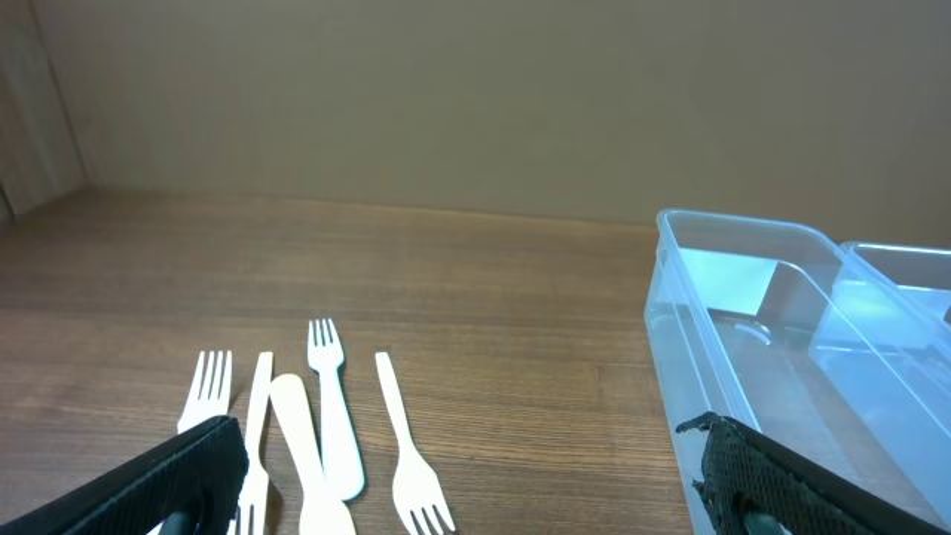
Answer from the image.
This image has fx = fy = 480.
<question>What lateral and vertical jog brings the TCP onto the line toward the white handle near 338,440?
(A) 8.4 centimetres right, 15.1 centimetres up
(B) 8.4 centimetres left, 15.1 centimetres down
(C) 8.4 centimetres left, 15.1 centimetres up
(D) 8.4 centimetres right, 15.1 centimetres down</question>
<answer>B</answer>
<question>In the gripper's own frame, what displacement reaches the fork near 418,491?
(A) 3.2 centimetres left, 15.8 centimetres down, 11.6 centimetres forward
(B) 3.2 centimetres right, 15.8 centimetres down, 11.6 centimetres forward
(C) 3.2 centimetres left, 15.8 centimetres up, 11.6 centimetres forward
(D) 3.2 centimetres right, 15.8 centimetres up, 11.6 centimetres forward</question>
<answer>A</answer>
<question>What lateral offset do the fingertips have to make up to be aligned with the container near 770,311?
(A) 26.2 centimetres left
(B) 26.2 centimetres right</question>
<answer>B</answer>
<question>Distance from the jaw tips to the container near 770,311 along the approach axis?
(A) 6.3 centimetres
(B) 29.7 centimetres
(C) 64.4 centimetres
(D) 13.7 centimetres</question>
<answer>B</answer>
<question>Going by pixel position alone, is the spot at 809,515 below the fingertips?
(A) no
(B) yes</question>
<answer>B</answer>
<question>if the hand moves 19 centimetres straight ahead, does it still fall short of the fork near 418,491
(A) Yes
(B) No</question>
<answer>B</answer>
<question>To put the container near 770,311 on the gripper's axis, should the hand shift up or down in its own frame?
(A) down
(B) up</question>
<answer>A</answer>
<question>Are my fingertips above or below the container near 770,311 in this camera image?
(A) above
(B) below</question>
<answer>B</answer>
